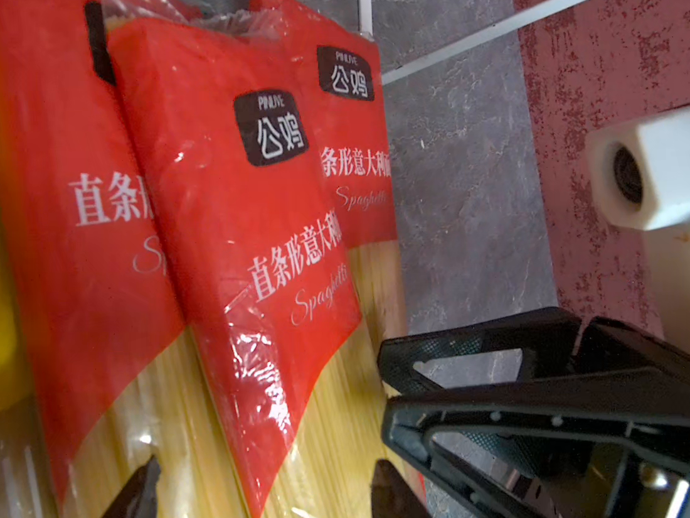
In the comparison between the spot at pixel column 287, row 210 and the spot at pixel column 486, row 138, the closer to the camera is the spot at pixel column 287, row 210.
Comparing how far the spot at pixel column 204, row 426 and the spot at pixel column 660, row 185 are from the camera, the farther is the spot at pixel column 660, row 185.
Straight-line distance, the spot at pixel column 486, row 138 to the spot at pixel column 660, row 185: 0.297 m.
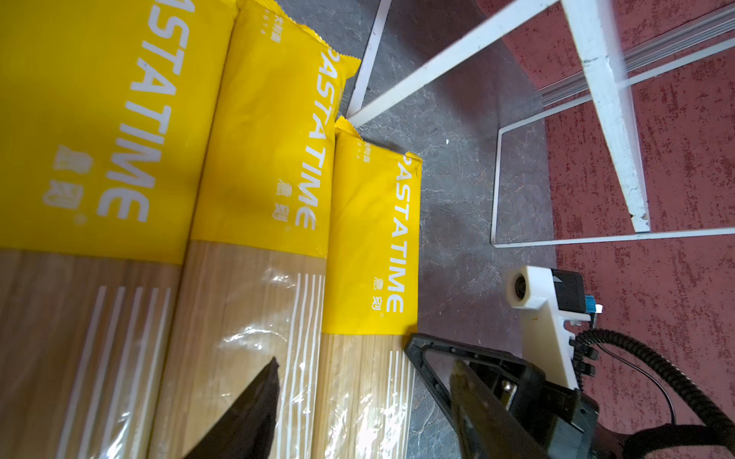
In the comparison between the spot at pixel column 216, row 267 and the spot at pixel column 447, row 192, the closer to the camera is the spot at pixel column 216, row 267.
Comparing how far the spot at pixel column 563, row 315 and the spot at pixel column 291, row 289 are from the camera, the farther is the spot at pixel column 563, row 315.
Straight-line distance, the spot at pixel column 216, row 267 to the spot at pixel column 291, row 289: 0.042 m.
